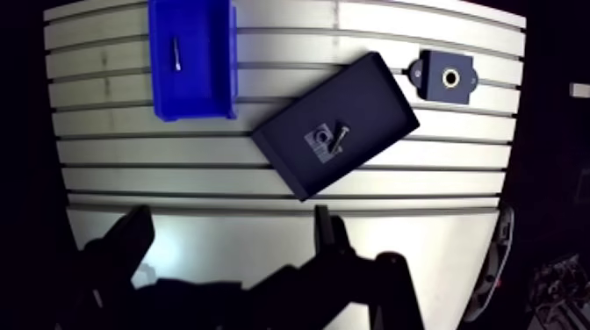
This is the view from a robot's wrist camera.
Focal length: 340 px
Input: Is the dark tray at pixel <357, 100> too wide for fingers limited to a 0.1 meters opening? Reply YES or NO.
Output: YES
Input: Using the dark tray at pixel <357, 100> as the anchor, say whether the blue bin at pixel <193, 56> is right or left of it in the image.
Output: left
